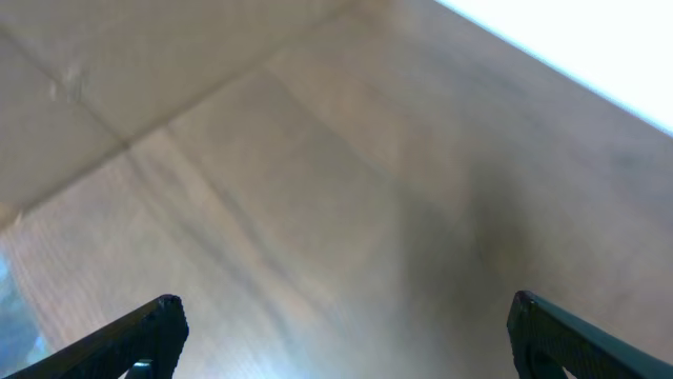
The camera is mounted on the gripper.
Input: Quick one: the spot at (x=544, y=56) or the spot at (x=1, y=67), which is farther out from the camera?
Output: The spot at (x=544, y=56)
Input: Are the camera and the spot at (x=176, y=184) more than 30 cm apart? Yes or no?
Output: Yes
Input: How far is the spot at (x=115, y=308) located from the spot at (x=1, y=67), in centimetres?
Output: About 31.5 cm
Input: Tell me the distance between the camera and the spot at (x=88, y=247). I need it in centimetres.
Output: About 45.0 cm
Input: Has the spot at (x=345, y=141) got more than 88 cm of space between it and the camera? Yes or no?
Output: No
